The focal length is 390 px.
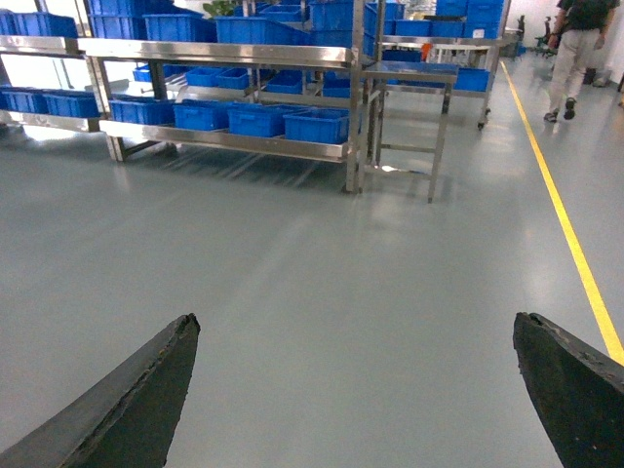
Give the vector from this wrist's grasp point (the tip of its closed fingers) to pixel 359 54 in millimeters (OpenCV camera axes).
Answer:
(216, -1082, 2101)

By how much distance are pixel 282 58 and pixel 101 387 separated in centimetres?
241.1

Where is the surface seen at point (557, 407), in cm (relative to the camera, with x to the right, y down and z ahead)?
(5.2, 3.6, 8.5)

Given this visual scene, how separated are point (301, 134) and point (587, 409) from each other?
97.75 inches

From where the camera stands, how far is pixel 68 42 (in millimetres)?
2606

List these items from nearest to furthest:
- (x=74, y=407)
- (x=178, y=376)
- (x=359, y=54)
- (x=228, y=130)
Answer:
(x=74, y=407) → (x=178, y=376) → (x=359, y=54) → (x=228, y=130)

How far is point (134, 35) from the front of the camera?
2467 millimetres

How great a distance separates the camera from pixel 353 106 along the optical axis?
2304 millimetres

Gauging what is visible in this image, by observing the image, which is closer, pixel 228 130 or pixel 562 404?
pixel 562 404

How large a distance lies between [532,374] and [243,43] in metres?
2.57

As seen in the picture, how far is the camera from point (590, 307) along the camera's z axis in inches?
64.71

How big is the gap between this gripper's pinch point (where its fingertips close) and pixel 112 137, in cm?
341.7

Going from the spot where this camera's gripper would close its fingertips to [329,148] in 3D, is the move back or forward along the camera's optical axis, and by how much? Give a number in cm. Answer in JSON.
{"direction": "forward", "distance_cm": 230.8}

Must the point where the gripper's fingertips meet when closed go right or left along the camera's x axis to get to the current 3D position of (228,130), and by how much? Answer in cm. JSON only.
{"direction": "left", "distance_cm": 62.9}

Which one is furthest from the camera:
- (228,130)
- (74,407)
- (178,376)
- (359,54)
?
(228,130)

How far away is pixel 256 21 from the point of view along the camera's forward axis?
2231mm

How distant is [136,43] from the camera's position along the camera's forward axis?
8.063ft

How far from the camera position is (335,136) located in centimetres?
239.1

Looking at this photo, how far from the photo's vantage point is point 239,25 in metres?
2.26

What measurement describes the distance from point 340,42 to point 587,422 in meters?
2.80

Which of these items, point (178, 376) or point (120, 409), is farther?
point (178, 376)

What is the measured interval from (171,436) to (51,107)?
11.967 ft

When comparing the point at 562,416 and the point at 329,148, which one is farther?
the point at 329,148

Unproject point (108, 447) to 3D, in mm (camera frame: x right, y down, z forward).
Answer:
(-35, 34, 65)

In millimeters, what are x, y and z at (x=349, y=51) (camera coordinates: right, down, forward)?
(166, -1051, 2152)

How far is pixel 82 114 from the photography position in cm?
289.0
